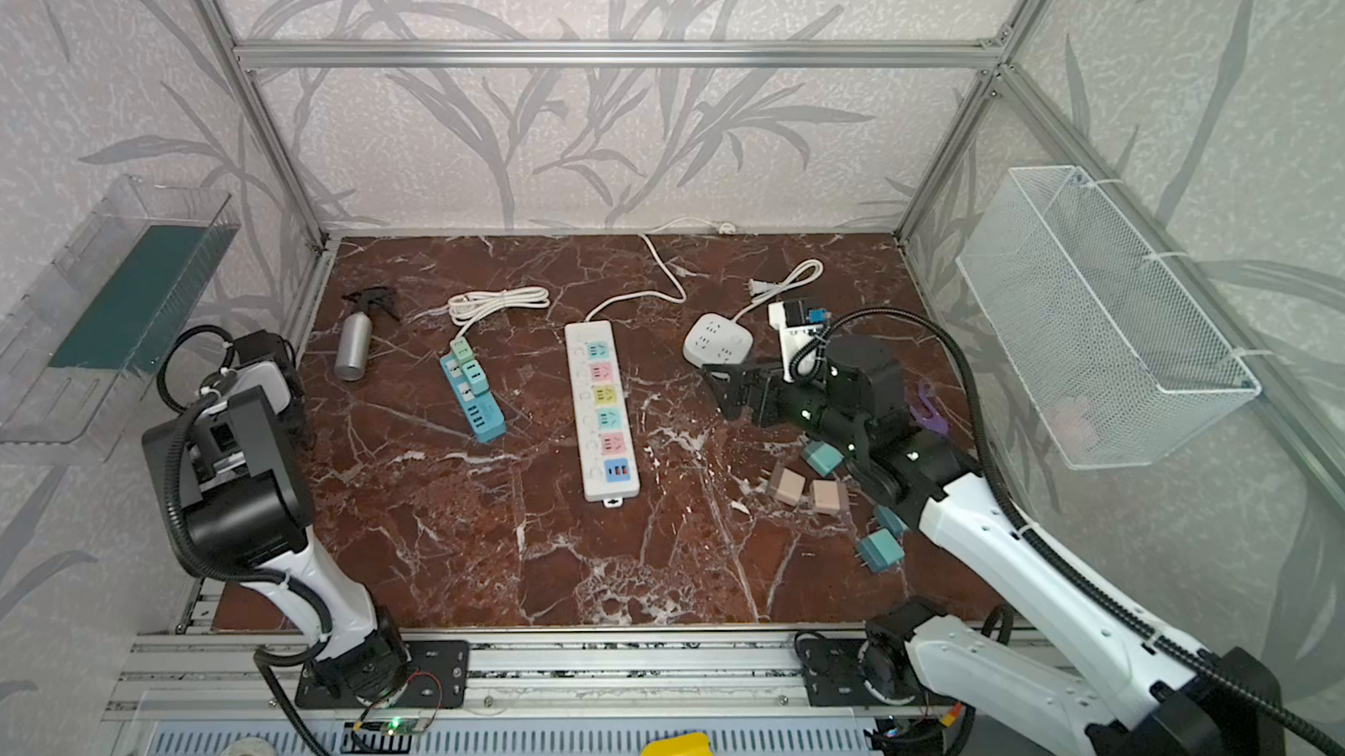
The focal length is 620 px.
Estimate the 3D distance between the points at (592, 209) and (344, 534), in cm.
72.7
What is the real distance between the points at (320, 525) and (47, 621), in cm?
29.4
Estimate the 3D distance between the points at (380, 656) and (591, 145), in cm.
84.5
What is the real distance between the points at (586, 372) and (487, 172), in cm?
44.1
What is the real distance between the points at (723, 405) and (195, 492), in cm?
52.1
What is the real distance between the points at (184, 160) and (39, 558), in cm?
52.5
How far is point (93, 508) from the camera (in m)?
0.727
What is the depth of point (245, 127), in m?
1.041
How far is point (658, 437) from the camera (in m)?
0.967
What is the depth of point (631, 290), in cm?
115.7
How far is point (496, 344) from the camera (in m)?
1.084
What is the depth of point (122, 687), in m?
0.757
